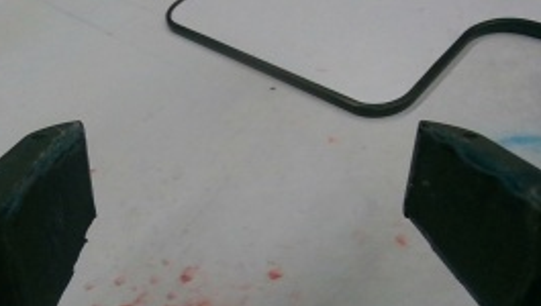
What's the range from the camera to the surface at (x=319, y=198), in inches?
6.8
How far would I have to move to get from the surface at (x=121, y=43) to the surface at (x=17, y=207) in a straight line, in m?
0.212
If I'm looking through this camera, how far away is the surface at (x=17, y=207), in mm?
70
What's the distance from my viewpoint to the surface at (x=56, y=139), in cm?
9.1
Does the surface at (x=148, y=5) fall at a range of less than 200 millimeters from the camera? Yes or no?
No.
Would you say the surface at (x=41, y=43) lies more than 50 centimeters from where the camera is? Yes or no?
No.
